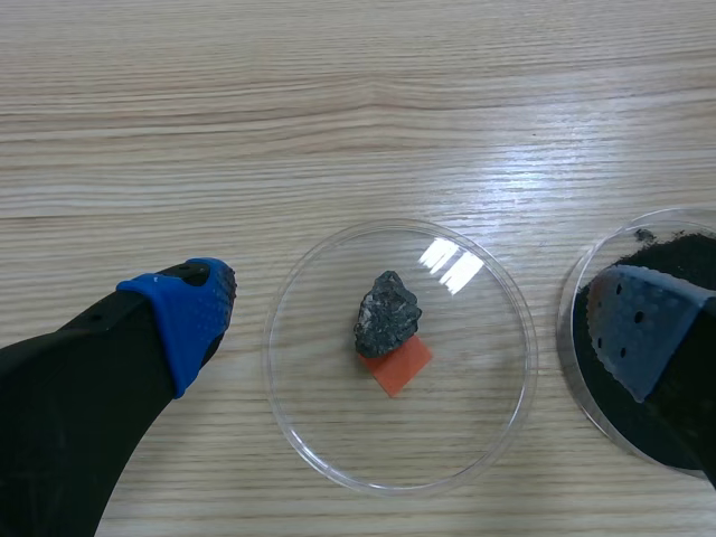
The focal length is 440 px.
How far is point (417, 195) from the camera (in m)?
0.171
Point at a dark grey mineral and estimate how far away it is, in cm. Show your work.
Position in the image: (388, 313)
Opposite edges: (356, 339), (411, 293)
Apparent size = √((411 − 356)² + (339 − 293)²) = 72 px
Actual size ≈ 2.4 cm
Depth = focal length × actual size / apparent size = 440 × 2.4 / 72 = 14.7 cm
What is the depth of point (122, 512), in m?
0.146
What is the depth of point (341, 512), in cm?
14.5
